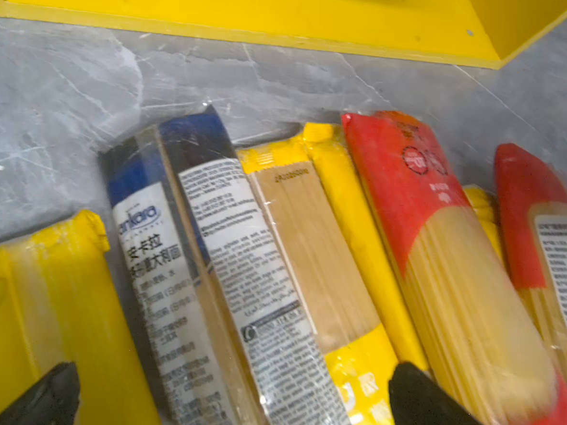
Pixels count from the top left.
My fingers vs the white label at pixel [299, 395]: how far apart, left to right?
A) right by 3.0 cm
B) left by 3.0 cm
A) right by 3.0 cm
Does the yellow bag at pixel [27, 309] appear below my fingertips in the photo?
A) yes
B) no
B) no
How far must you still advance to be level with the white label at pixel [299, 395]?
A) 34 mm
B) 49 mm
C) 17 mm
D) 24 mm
A) 34 mm
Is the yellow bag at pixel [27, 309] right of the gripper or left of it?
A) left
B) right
A) left
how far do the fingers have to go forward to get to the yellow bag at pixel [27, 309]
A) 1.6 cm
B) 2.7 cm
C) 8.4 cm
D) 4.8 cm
D) 4.8 cm
